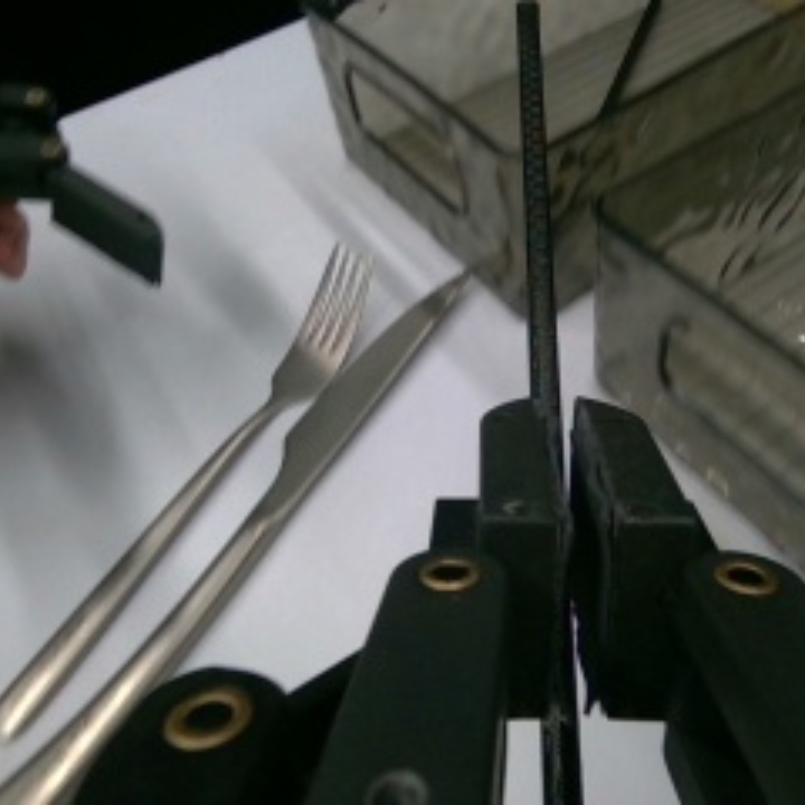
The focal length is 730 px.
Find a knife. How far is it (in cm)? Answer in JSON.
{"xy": [182, 632], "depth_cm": 21.8}
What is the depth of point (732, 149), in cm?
22.3
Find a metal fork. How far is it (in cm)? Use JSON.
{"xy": [316, 353], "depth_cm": 27.9}
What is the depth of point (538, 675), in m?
0.075
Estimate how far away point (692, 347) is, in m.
0.193
